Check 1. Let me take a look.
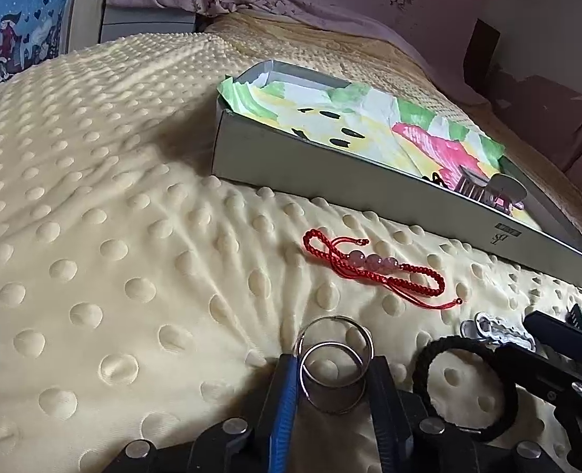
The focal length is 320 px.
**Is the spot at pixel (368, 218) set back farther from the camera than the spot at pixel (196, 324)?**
yes

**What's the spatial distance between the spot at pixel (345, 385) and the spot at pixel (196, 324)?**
54mm

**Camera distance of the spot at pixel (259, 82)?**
311mm

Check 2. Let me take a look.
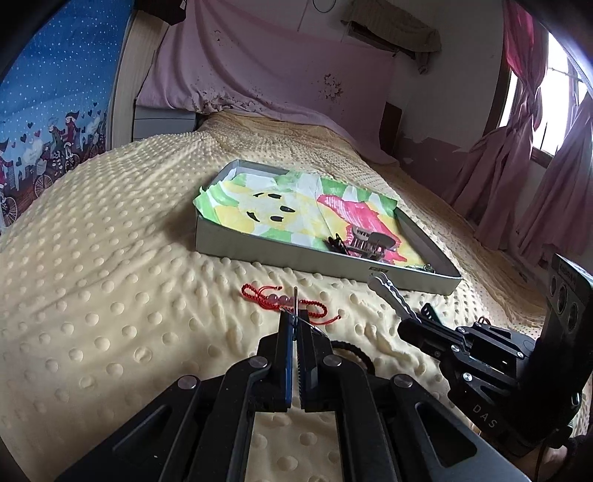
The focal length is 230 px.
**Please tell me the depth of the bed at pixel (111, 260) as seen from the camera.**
151mm

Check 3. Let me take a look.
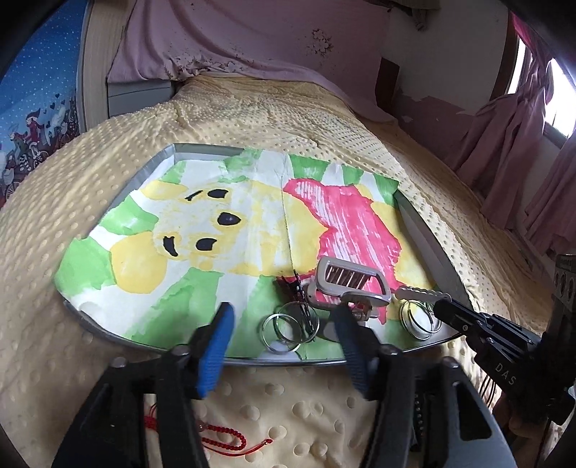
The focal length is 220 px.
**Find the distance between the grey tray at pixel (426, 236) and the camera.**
252mm

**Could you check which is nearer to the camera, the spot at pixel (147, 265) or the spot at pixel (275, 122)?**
the spot at pixel (147, 265)

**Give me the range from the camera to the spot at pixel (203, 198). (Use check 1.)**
149mm

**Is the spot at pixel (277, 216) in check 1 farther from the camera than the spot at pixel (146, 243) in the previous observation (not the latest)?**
no

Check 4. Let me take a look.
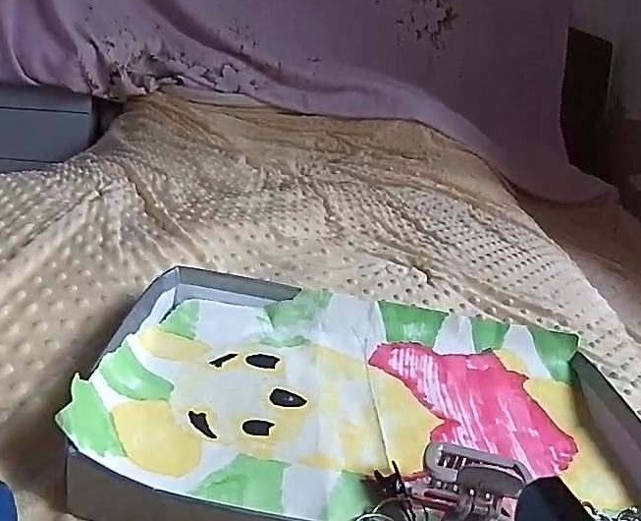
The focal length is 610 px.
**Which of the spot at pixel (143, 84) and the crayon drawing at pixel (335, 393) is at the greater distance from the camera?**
the spot at pixel (143, 84)

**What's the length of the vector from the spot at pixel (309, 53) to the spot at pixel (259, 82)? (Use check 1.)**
563mm

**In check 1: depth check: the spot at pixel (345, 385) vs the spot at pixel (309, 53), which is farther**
the spot at pixel (309, 53)

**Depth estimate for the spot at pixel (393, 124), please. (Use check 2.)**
1500mm

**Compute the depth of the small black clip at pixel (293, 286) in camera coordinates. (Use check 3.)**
169mm

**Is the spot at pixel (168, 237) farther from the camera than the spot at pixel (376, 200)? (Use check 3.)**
no

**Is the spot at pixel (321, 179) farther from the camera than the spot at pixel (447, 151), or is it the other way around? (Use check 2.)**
the spot at pixel (447, 151)

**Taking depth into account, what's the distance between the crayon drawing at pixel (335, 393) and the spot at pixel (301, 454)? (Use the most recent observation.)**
77mm

